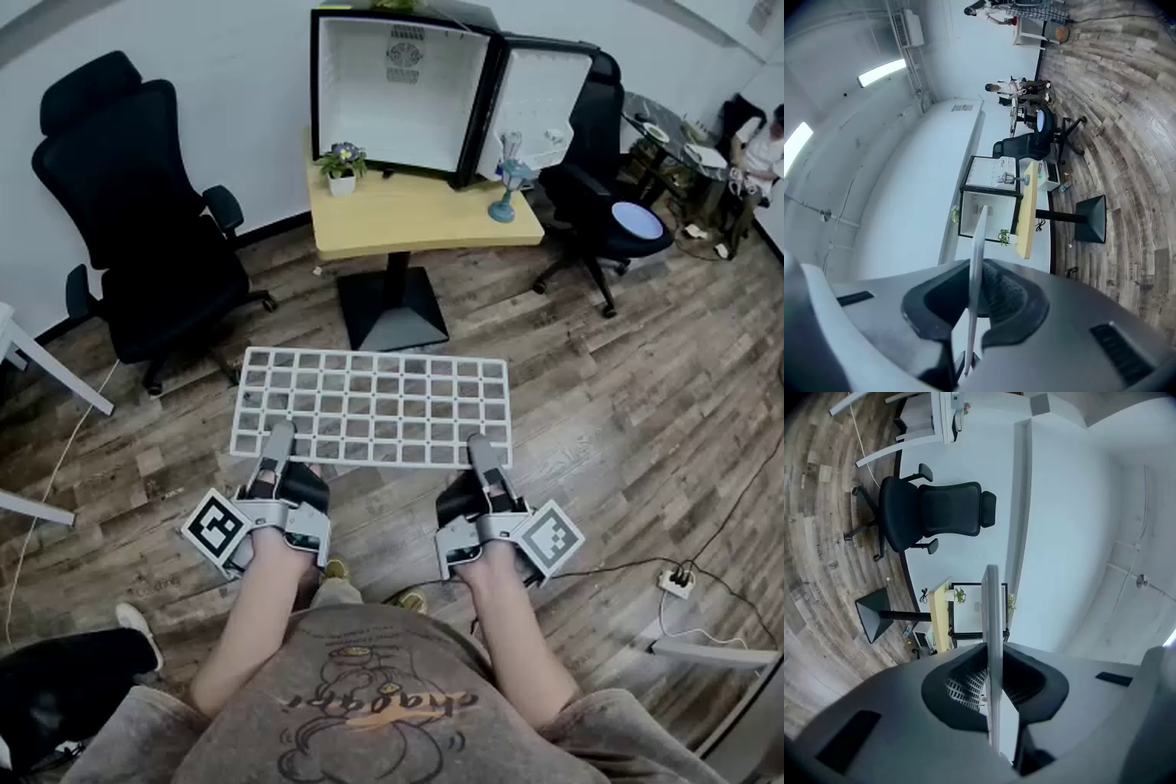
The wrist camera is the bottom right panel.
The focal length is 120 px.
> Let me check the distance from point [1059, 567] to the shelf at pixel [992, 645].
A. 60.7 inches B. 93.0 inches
A
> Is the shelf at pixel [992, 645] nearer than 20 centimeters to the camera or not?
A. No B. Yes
B
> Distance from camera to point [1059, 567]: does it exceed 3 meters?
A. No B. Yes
A
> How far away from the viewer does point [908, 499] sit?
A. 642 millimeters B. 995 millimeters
A
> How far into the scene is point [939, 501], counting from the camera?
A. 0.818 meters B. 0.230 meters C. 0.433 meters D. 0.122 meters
A
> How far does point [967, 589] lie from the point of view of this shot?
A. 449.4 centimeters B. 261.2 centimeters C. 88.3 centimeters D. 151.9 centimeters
C
